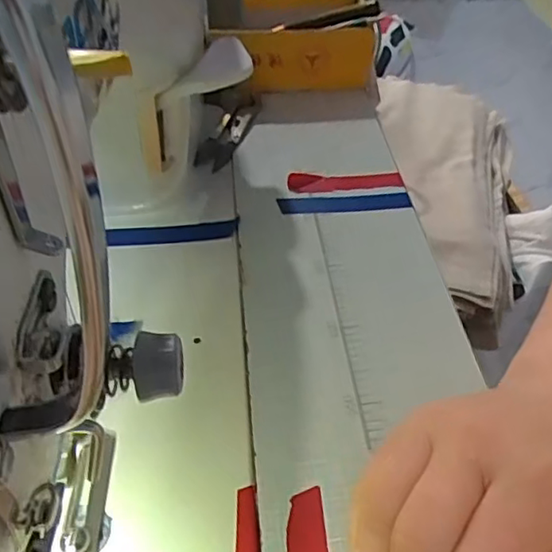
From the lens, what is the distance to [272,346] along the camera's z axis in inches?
12.76

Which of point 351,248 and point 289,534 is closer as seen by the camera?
point 289,534

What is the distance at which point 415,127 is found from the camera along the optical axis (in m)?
0.80

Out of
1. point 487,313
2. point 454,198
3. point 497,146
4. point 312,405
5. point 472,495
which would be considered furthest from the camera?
point 497,146

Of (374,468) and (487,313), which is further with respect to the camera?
(487,313)

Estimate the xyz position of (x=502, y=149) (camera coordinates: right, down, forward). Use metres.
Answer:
(0.307, -0.172, 0.816)

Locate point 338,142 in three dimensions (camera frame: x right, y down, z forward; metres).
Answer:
(0.050, -0.107, 0.490)

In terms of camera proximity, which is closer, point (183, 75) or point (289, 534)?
point (289, 534)

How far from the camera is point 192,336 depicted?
1.075 ft

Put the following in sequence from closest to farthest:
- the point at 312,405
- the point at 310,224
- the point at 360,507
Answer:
the point at 360,507 < the point at 312,405 < the point at 310,224

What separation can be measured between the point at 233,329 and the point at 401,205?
0.15 m

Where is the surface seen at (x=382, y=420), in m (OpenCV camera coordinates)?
(0.051, 0.069, 0.289)

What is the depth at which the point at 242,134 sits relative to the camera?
469 mm

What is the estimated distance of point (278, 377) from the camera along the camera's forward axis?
1.019 ft

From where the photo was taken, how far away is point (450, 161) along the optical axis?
75.7cm

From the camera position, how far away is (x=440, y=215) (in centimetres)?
65.9

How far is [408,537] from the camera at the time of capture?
0.651 ft

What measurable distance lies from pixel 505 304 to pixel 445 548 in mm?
449

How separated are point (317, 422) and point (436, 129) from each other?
0.60 m

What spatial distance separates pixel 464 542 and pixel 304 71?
1.362ft

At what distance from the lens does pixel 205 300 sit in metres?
0.35

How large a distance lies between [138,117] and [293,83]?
0.21 metres

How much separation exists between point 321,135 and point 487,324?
24.3 centimetres
